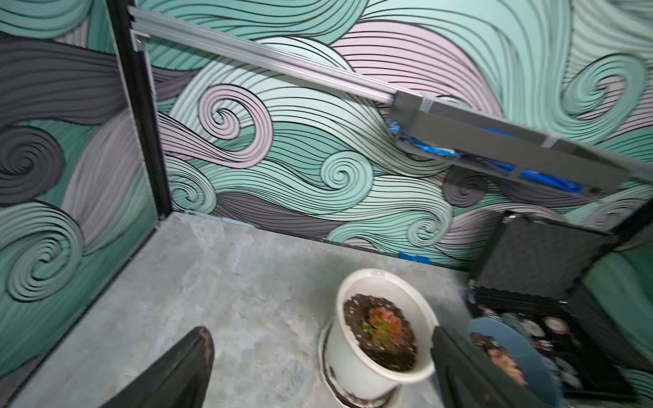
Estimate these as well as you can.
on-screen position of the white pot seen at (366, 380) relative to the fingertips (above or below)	below
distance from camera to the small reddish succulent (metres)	0.37
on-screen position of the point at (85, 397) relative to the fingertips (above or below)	below
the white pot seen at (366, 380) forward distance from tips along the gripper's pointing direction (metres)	0.13
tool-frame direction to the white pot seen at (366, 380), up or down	down
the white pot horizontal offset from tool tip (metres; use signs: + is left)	-0.06
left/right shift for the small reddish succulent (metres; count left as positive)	-0.10
